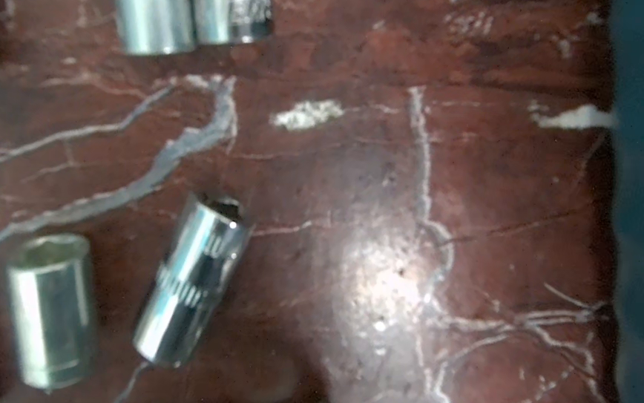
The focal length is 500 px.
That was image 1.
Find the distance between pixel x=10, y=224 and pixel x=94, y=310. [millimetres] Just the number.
19

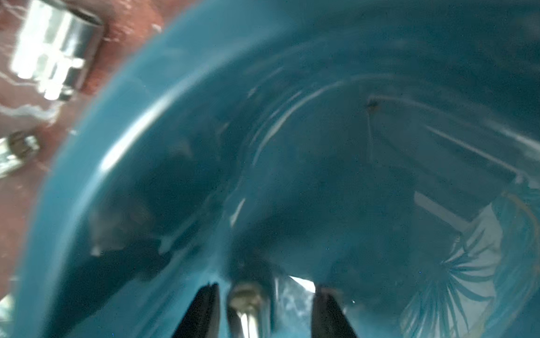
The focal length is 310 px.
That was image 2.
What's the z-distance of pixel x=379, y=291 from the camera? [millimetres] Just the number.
101

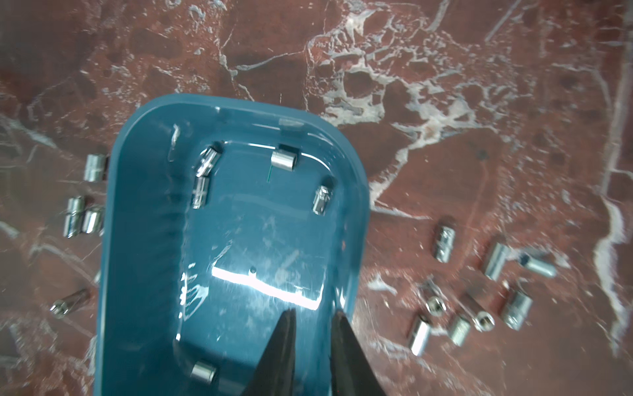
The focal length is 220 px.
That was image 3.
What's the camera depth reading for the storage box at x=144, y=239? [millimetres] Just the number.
169

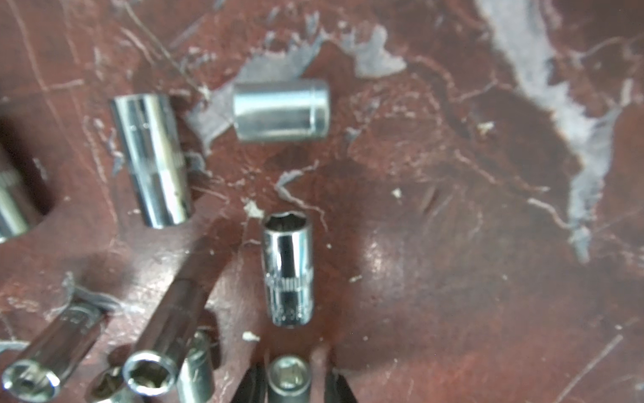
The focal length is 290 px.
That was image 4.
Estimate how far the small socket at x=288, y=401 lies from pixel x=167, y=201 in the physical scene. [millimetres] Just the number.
65

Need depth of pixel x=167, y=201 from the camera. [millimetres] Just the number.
60

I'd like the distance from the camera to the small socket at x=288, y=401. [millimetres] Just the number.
82

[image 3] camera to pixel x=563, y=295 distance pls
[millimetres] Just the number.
175

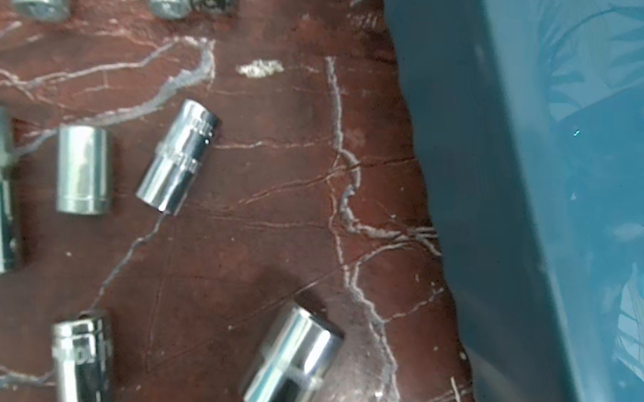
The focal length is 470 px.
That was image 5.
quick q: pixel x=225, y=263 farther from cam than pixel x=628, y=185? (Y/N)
N.

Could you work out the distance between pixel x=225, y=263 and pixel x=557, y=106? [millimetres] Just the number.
99

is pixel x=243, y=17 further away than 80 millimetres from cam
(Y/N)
Y.

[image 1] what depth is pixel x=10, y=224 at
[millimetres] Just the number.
78

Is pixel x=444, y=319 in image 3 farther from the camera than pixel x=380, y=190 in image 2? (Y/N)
Y.

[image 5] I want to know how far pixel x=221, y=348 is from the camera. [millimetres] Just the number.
121

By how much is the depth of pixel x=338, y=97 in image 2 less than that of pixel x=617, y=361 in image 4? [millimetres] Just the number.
21

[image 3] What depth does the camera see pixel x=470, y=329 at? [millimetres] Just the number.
186

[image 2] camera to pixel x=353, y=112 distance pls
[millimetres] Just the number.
85

